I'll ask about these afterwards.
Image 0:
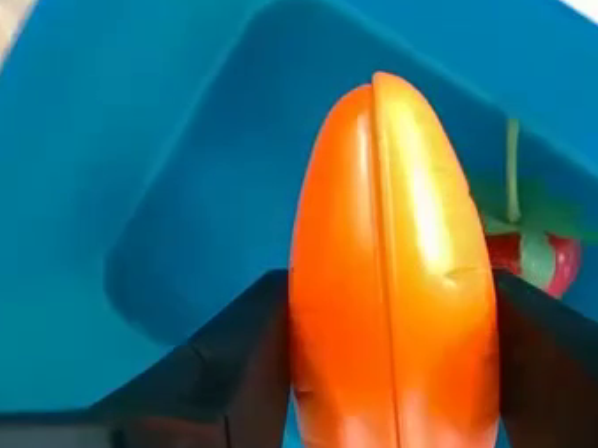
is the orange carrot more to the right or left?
Right

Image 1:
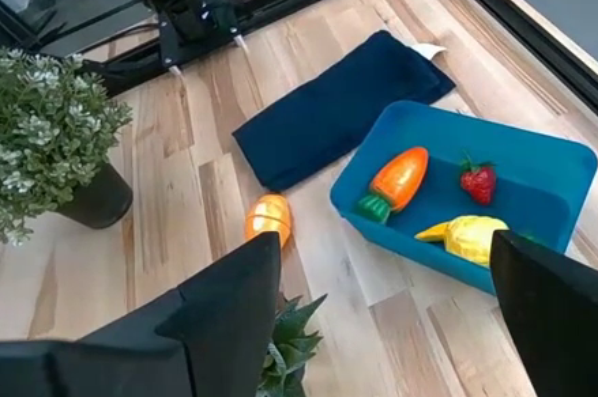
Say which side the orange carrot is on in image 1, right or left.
Right

